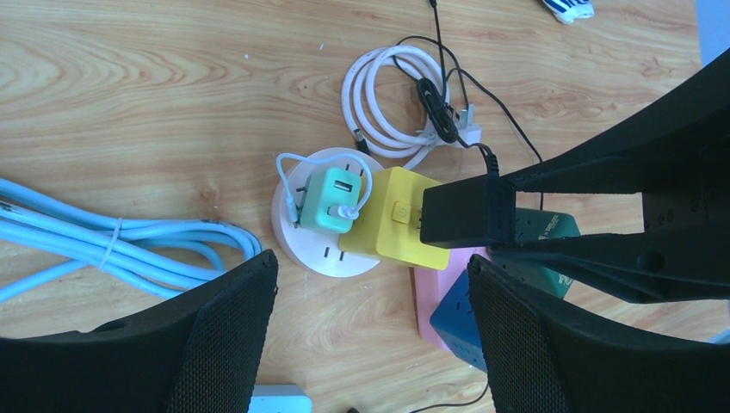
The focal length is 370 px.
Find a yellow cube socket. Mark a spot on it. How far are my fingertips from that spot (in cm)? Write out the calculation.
Where the fingertips would meet: at (369, 256), depth ≈ 14.9 cm
Yellow cube socket: at (384, 236), depth ≈ 23.4 cm
Forward = object depth − fingertip depth = 23.4 − 14.9 = 8.5 cm
Right of the fingertips ≈ 0.9 cm
Down from the fingertips ≈ -0.2 cm
Straight-line distance = √(forward² + right² + down²) = √(8.5² + 0.9² + (-0.2)²) = 8.5 cm
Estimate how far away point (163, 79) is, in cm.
26.1
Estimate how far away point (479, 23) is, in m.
0.400
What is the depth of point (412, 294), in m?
0.346
